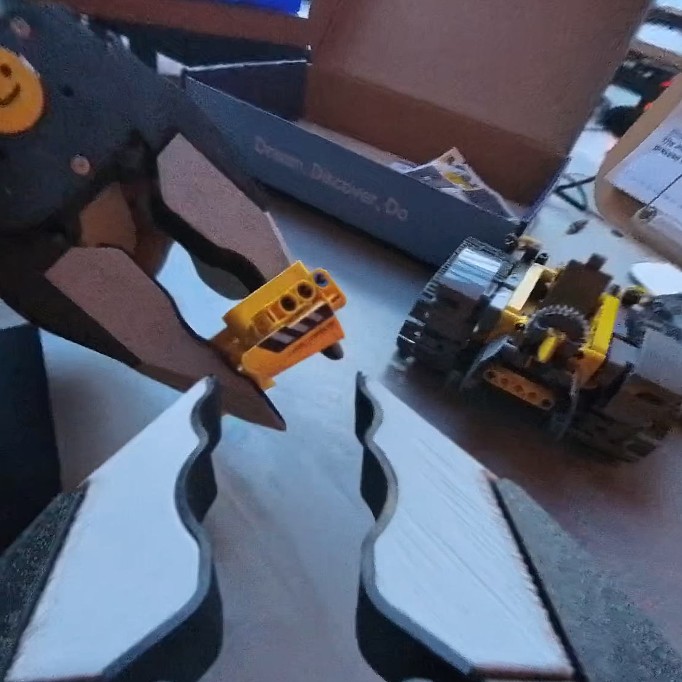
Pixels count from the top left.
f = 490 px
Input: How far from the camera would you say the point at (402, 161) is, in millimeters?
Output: Maybe 633 millimeters.
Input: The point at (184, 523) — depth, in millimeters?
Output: Somewhere near 78 millimeters.
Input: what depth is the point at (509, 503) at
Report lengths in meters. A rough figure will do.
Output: It's about 0.09 meters away.
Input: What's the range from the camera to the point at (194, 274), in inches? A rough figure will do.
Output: 14 inches from the camera.
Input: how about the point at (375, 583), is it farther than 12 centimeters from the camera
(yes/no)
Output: no
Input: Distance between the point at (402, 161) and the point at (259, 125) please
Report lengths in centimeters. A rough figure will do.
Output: Around 23 centimeters, point to point.
